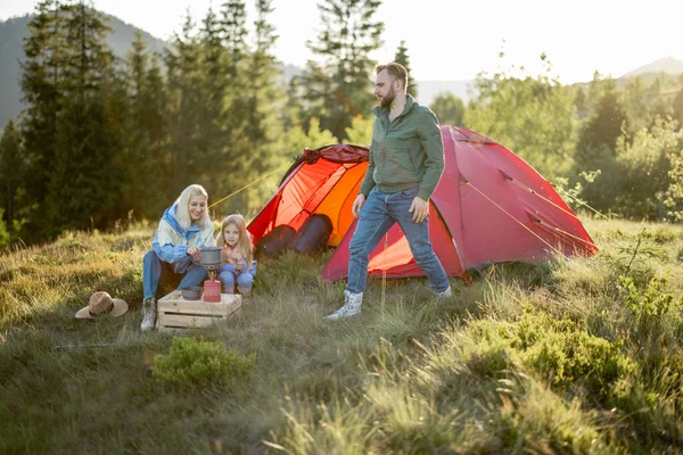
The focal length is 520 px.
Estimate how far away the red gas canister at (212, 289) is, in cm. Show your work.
Endpoints: (212, 279), (212, 302)
Actual size ≈ 18.4 cm
Size in pixels = 302 - 279 = 23 px
Distance from the camera = focal length * actual size / size in pixels = 520 * 18.4 / 23 = 416.0 cm
